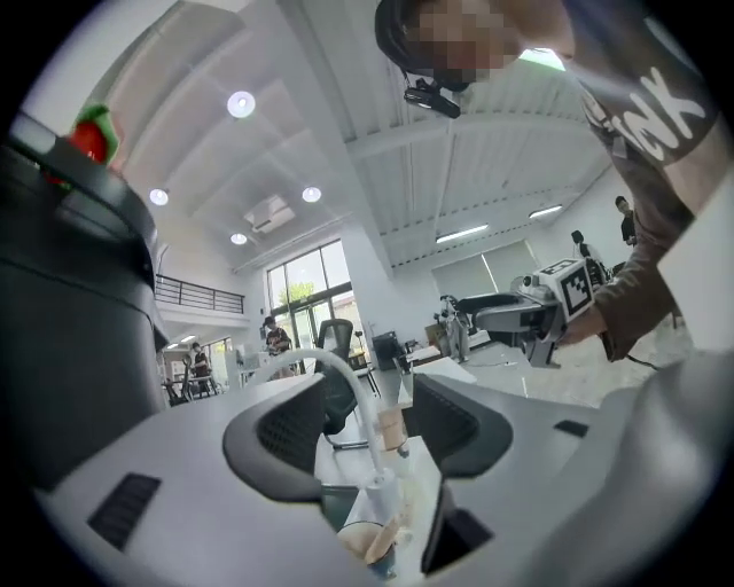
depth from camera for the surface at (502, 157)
1.79 m
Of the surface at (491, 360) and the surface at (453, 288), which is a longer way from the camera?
the surface at (453, 288)
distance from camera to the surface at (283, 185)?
4.30 m
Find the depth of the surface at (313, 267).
5.99 m
